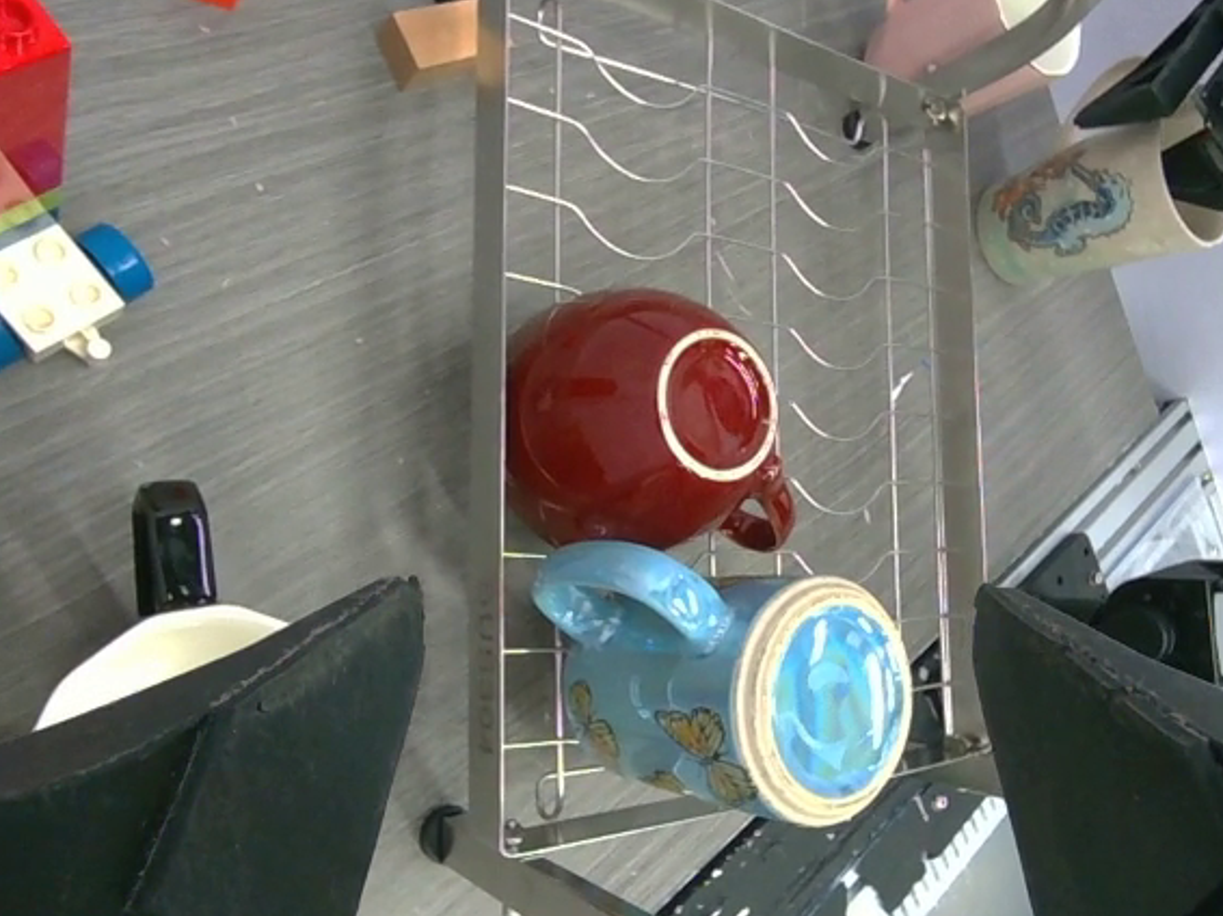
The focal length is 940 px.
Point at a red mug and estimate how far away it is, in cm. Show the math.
Pixel: (644, 411)
Opposite edges: (506, 420), (776, 420)
Apparent span = 776 − 506 = 270 px
Actual span ≈ 10.2 cm
Depth = focal length × actual span ÷ apparent span = 940 × 10.2 ÷ 270 = 35.5 cm
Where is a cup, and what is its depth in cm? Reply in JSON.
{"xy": [733, 681], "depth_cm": 29.8}
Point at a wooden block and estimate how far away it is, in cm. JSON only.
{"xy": [426, 35], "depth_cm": 39.7}
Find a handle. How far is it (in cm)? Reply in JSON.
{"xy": [619, 595], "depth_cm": 34.0}
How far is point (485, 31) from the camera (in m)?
0.37
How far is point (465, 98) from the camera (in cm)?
43.0
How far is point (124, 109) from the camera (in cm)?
34.7
